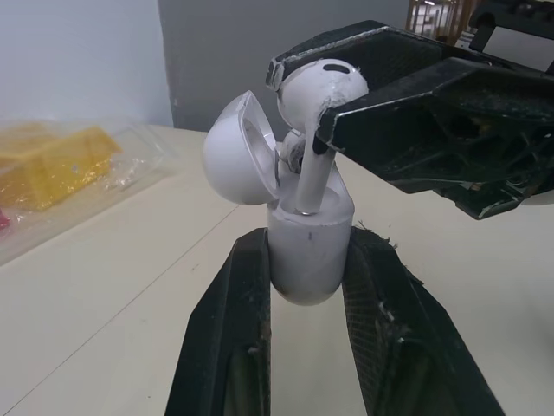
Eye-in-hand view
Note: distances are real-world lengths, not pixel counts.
How far off is pixel (66, 260) from pixel (36, 235)?
7.2 centimetres

Give the pixel coordinates of a glossy earbud.
(315, 81)

